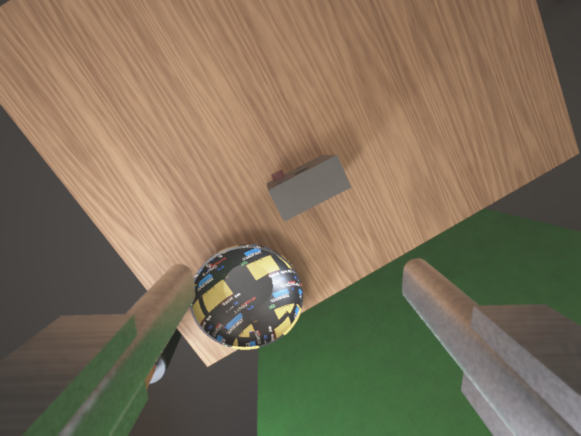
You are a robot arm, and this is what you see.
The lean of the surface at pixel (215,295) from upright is 61 degrees.
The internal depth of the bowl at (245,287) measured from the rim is 5.7 cm.
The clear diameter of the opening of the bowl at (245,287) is 21.8 cm.
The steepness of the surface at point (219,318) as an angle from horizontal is 39 degrees.
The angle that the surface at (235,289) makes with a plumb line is 90 degrees.
